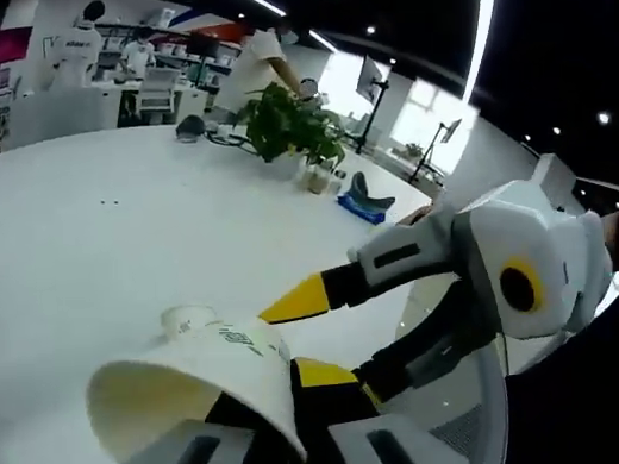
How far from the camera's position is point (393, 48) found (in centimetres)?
377.2

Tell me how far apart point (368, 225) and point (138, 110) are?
8.958ft

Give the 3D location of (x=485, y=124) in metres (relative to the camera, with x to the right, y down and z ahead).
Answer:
(3.727, -2.256, 3.968)

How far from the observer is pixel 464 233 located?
0.356ft

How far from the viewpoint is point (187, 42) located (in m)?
2.62

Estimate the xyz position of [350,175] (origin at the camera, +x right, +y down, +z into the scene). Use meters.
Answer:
(0.214, -0.291, 1.269)

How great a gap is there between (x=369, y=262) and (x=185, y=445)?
116mm

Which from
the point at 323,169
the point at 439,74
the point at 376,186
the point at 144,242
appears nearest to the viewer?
the point at 144,242

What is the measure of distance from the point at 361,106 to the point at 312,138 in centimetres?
508.7

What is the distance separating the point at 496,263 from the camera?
90mm

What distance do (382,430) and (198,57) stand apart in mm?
5747

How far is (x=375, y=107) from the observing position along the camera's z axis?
2115mm

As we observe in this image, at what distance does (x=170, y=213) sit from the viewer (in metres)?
0.47

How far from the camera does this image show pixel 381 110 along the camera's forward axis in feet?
16.14

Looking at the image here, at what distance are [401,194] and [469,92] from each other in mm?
3824

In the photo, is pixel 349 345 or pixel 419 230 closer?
pixel 419 230

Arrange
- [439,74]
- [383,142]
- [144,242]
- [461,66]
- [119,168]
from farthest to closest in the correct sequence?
[383,142]
[439,74]
[461,66]
[119,168]
[144,242]

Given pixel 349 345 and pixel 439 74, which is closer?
pixel 349 345

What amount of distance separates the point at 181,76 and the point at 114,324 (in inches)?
158.15

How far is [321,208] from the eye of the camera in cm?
78.0

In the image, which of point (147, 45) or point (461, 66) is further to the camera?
point (461, 66)

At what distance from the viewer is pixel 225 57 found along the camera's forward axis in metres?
4.35

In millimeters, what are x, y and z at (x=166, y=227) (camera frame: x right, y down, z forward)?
(-278, -10, 434)
